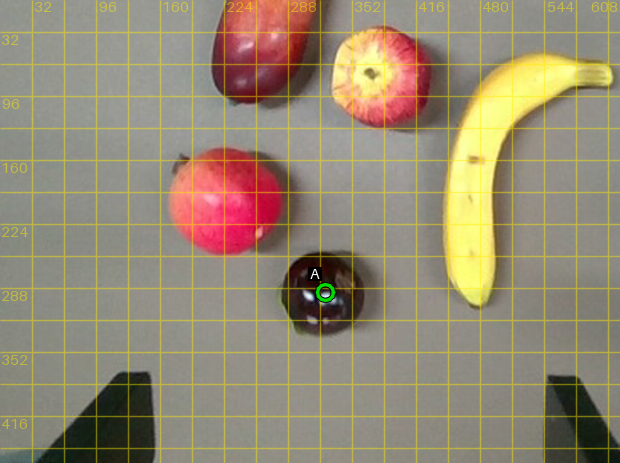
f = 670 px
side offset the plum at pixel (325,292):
Left 4 centimeters.
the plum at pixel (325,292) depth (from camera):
47 centimeters.
